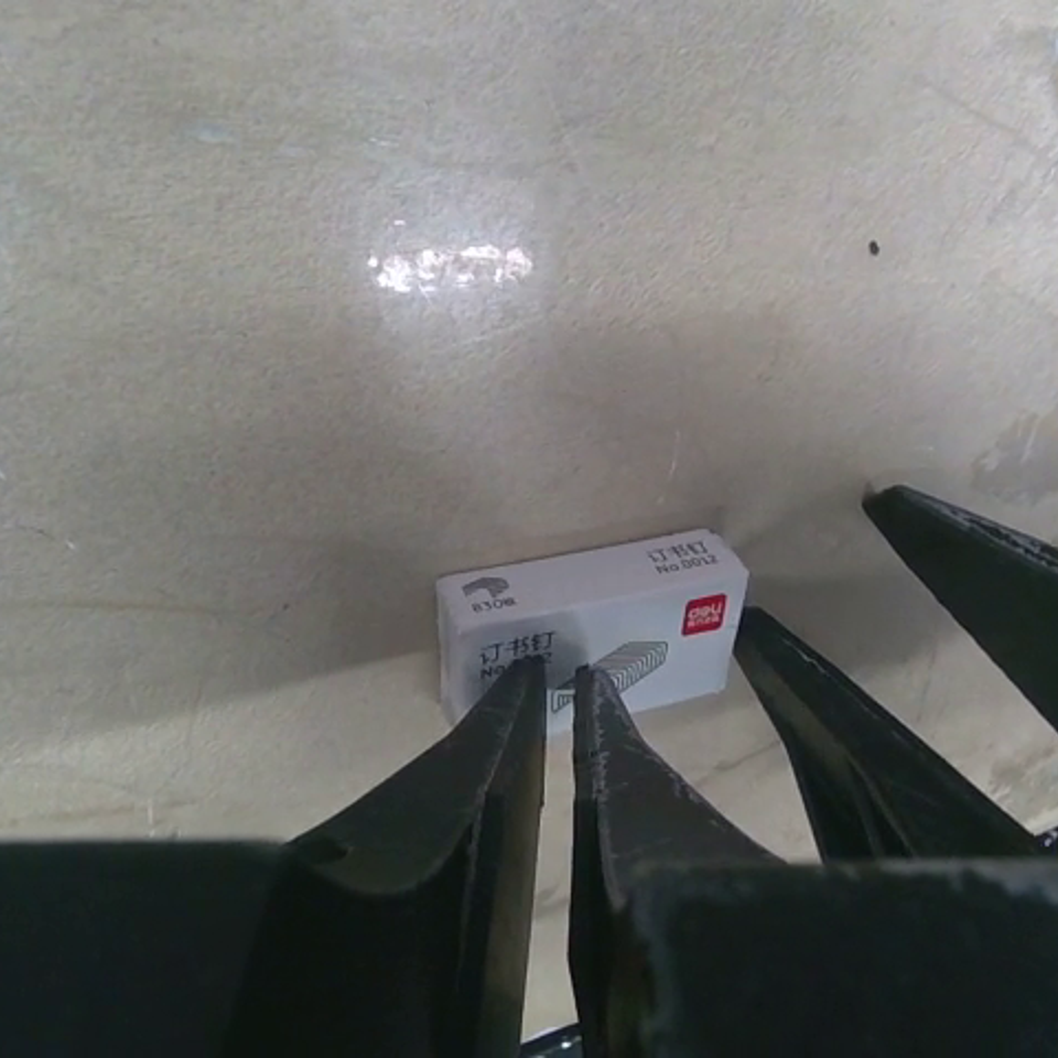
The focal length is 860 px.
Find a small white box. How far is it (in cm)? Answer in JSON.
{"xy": [644, 611], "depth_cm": 15.2}
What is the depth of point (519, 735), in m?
0.105
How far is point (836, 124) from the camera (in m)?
0.133
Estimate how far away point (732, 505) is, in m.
0.169
